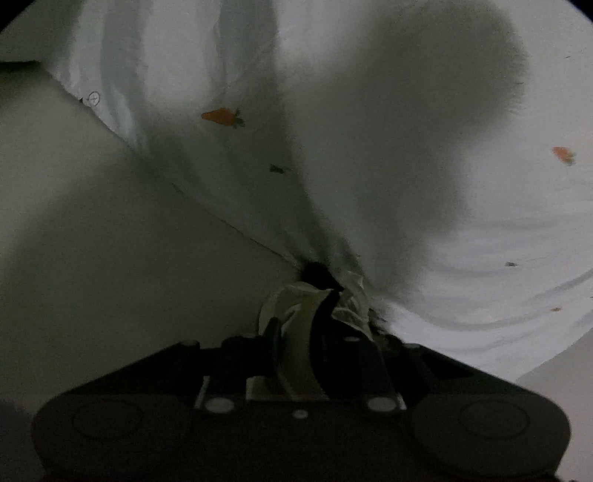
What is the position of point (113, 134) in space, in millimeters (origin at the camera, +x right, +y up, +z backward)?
(-337, 216, -370)

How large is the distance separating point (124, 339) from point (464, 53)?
0.564 m

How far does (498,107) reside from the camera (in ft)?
1.007

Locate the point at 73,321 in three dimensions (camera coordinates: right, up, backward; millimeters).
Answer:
(-223, -64, -193)

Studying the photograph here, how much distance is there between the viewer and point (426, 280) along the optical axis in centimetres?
53.1

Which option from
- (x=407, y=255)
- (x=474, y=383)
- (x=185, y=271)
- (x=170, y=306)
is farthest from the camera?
(x=407, y=255)

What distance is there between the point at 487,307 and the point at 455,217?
298 millimetres

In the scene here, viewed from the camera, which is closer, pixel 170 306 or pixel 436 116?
pixel 170 306

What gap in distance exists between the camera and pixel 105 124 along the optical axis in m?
0.371

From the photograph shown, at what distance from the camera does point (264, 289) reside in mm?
419

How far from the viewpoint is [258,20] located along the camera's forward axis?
0.899ft

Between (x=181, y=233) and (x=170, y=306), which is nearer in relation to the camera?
(x=170, y=306)

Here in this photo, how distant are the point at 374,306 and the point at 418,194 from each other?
0.898 ft

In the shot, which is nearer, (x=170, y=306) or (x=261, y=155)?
(x=170, y=306)

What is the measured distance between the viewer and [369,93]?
13.15 inches

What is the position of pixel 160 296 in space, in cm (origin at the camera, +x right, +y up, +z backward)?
(-16.5, -4.7, -28.7)

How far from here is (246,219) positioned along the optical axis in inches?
18.51

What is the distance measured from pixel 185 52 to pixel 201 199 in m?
0.252

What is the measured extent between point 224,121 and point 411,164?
0.302m

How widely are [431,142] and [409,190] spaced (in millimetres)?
89

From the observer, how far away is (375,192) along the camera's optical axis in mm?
429

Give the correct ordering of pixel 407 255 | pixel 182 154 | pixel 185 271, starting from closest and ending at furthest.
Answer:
pixel 185 271, pixel 182 154, pixel 407 255

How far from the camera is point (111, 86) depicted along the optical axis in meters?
0.332
